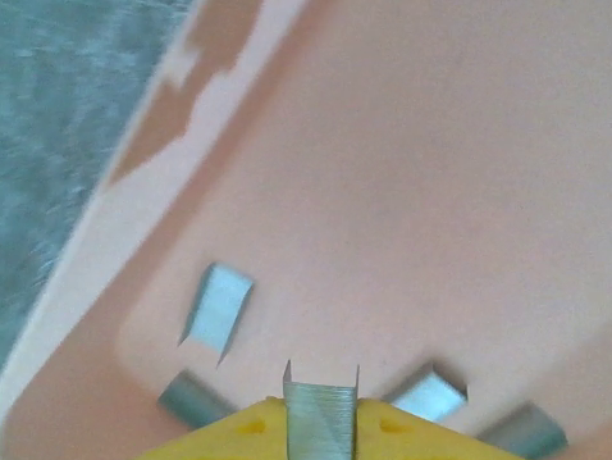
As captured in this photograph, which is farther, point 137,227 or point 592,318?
point 137,227

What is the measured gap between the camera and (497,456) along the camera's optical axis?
0.07 m

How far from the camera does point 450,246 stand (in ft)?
0.38

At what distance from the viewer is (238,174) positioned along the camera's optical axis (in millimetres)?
122

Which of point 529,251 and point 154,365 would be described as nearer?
point 529,251

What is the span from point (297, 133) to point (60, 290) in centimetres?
8.9

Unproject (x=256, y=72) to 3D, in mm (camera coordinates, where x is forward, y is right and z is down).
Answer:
(111, -11, -35)

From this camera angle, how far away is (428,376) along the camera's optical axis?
0.426 ft

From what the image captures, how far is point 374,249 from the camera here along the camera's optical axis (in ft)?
0.40

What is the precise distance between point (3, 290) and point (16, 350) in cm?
2.2

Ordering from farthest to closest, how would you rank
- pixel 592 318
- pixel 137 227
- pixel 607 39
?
1. pixel 137 227
2. pixel 592 318
3. pixel 607 39

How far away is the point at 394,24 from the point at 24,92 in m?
0.10

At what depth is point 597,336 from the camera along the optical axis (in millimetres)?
116

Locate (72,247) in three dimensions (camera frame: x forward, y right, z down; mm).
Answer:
(144, -66, 5)

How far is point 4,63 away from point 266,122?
71 millimetres

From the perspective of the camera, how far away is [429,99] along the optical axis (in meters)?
0.10

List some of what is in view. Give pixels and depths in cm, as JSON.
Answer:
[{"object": "staple strip", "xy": [320, 432], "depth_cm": 8.0}, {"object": "pink tray", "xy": [65, 305], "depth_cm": 15.3}]

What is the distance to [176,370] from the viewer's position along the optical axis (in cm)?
15.2
